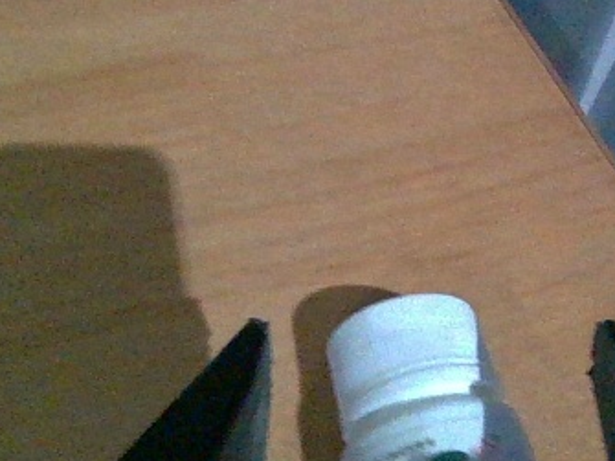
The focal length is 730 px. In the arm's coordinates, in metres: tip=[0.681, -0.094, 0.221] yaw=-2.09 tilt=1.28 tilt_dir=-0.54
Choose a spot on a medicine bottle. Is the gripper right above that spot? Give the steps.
Medicine bottle: pixel (432, 458)
Spot straight below the gripper: (413, 392)
Error right in the image ≈ 0.003 m
Error up in the image ≈ -0.010 m
Image right, in the arm's axes = (cos(yaw), sin(yaw)) = (cos(-2.09), sin(-2.09)) = (-0.496, -0.868)
Image up, in the arm's axes = (-sin(yaw), cos(yaw)) = (0.868, -0.496)
Move = error right × image right + error up × image up = 0.003 × (-0.496, -0.868) + (-0.010) × (0.868, -0.496) = (-0.010, 0.002) m
Target = tip + move = (0.681, -0.094) + (-0.010, 0.002) = (0.671, -0.092) m
Distance to move = √((-0.010)² + 0.002²) = 0.010 m
Lined up (within 0.02 m)? 0.010 < 0.02, so yes
